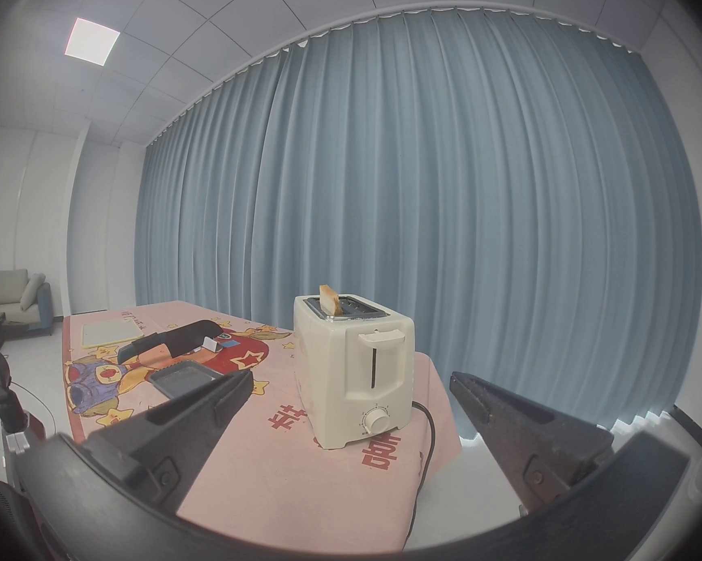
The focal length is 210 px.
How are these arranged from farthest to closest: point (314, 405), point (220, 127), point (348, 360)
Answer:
1. point (220, 127)
2. point (314, 405)
3. point (348, 360)

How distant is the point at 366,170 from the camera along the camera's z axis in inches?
40.86

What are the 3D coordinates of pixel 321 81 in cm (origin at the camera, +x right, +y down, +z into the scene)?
(-20.3, -131.7, 104.8)

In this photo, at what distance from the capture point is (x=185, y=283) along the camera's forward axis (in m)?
1.748

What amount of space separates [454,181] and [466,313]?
2.071 feet

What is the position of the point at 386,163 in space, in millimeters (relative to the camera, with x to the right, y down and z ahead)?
(181, -605, 986)

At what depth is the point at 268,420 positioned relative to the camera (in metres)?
0.260

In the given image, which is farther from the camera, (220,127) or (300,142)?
(220,127)

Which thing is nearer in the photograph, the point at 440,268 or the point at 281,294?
the point at 440,268

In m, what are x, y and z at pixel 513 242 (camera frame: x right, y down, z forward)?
(0.743, -0.167, 0.809)

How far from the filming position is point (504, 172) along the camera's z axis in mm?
777

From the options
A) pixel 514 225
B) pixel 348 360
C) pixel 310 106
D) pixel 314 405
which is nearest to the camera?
pixel 348 360

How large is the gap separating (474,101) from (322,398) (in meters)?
1.360

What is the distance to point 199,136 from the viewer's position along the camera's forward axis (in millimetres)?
1600

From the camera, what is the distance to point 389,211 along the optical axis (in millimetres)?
1010

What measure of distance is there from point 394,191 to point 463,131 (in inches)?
18.65

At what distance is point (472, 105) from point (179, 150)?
2868mm

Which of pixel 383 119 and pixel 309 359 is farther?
pixel 383 119

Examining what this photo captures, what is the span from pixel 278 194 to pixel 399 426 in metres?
1.396

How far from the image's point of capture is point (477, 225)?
2.848ft

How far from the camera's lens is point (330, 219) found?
3.694 feet

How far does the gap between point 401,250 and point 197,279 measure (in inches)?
69.46

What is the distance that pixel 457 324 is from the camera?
91.5 centimetres
